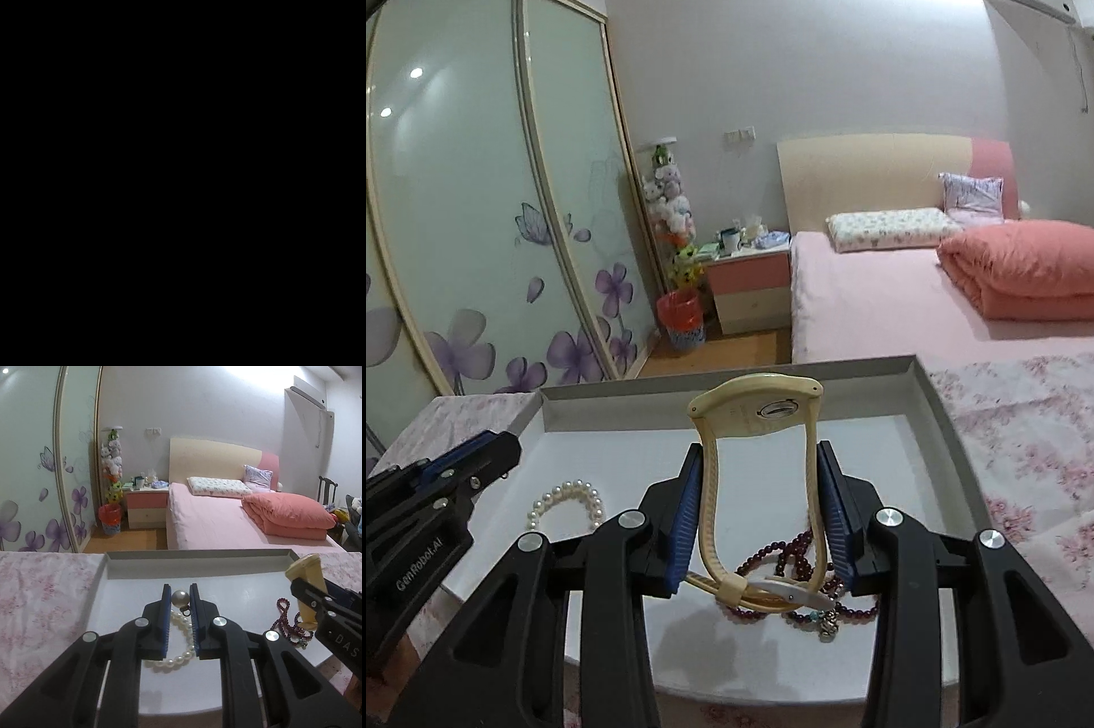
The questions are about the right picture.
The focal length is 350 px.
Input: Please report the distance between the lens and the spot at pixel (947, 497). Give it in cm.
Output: About 15.3 centimetres.
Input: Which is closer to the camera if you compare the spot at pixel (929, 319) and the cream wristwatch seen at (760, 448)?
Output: The cream wristwatch seen at (760, 448).
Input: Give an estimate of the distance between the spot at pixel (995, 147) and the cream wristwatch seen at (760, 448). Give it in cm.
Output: About 232.1 centimetres.
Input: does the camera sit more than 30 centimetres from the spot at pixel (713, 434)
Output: Nope.
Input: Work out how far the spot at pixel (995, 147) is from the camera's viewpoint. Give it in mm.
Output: About 1326 millimetres.
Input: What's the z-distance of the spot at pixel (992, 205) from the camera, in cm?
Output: About 140.9 centimetres.
